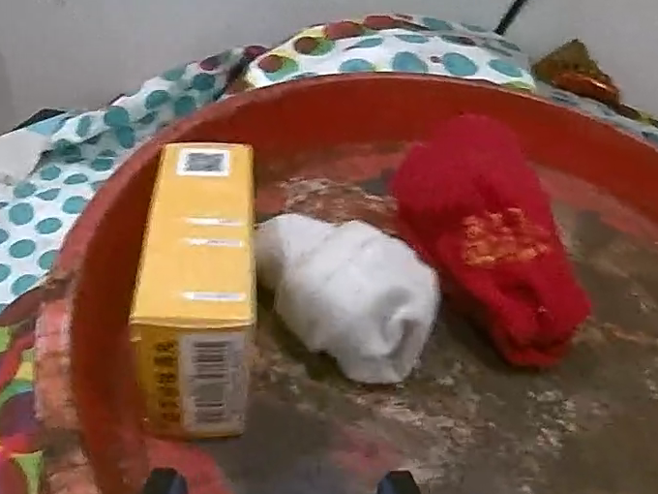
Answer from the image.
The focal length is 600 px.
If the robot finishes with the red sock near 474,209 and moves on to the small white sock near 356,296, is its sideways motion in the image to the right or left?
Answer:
left
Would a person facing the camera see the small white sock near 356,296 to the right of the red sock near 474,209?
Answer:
yes
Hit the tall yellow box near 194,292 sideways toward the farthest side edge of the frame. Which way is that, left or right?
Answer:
right
